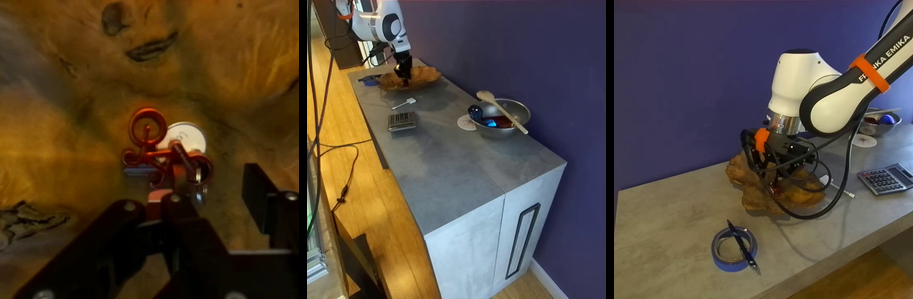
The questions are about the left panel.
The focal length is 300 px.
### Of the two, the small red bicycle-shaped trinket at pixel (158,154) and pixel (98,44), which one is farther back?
The small red bicycle-shaped trinket at pixel (158,154).

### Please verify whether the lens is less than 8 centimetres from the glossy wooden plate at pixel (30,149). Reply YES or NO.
NO

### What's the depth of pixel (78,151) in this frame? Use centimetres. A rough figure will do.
Roughly 16 centimetres from the viewpoint.

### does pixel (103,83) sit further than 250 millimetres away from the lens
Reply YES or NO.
NO

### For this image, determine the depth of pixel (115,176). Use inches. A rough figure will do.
Roughly 7 inches.

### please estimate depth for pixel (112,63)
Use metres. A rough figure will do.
Estimated at 0.15 metres.

